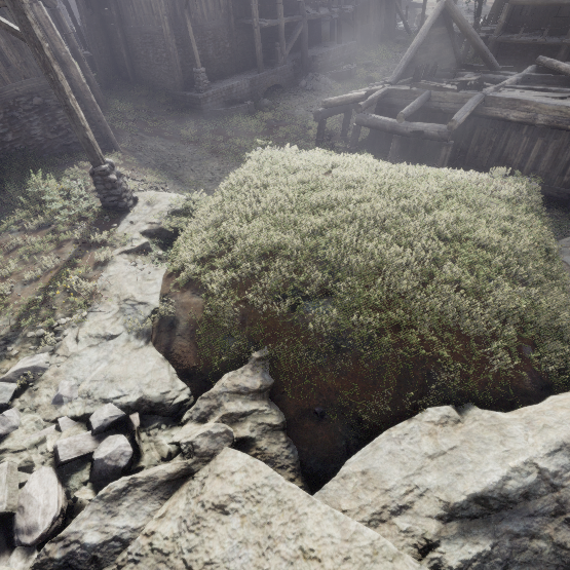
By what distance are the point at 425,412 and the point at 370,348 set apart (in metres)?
1.28

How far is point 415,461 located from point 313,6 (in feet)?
109

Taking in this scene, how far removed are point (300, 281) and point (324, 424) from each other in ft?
8.47

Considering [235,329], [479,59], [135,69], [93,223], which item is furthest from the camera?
[479,59]

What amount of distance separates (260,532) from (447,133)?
14.7 meters

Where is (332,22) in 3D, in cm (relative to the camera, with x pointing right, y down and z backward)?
(414, -2287, -2891)

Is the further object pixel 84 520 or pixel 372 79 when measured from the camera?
pixel 372 79

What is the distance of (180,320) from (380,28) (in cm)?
3818

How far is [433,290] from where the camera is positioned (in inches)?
236

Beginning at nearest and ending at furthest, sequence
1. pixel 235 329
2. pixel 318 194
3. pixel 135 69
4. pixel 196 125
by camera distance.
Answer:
pixel 235 329 → pixel 318 194 → pixel 196 125 → pixel 135 69

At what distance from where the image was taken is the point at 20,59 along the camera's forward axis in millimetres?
11462

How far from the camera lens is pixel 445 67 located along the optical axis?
20.1 metres

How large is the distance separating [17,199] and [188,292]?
25.2 ft

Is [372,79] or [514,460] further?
[372,79]

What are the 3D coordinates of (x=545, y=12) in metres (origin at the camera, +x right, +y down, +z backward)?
(19.07, -19.85, -24.02)

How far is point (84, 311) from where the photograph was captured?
6.62 meters

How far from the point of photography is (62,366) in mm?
5772

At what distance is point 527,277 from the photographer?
20.5ft

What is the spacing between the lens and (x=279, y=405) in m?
5.63

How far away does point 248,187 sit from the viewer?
838 centimetres

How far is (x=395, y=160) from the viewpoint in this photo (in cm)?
1539

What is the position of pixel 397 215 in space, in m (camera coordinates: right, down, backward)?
(2.48, -1.53, -7.19)
